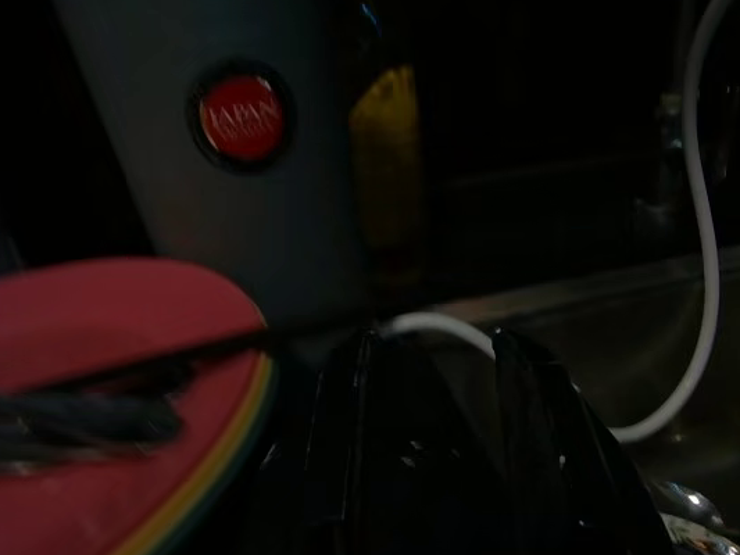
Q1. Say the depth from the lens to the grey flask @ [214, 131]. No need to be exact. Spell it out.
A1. two hundred forty-eight millimetres

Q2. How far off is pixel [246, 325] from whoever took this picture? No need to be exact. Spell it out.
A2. two hundred twenty-three millimetres

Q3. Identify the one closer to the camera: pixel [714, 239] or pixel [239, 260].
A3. pixel [239, 260]

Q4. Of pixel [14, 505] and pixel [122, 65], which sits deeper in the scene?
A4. pixel [122, 65]

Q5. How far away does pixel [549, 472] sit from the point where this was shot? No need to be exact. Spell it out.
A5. seventy-four millimetres

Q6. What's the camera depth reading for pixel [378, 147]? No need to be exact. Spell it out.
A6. four hundred thirty millimetres

